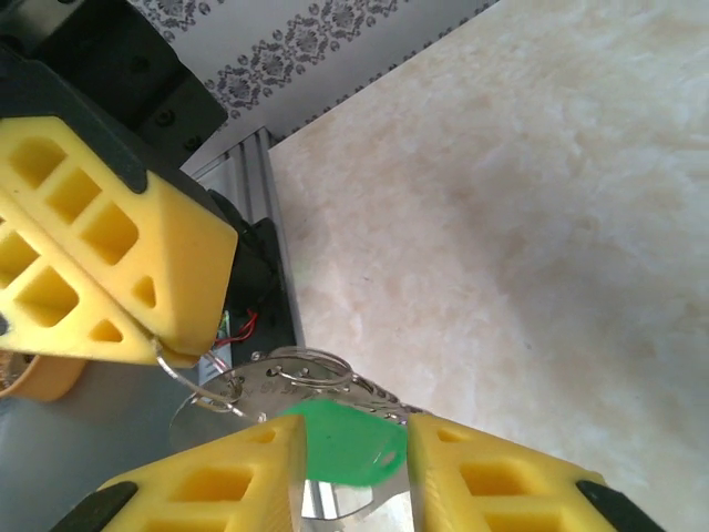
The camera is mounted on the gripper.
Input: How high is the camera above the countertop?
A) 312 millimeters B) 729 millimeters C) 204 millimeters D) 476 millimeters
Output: A
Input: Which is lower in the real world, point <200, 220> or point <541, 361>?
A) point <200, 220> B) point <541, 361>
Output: B
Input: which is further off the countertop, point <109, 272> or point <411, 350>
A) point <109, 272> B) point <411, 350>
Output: A
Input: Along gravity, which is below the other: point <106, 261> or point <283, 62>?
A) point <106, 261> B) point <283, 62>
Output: B
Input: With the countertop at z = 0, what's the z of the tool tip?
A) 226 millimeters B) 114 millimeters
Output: A
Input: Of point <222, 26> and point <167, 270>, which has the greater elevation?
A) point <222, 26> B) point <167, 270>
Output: B
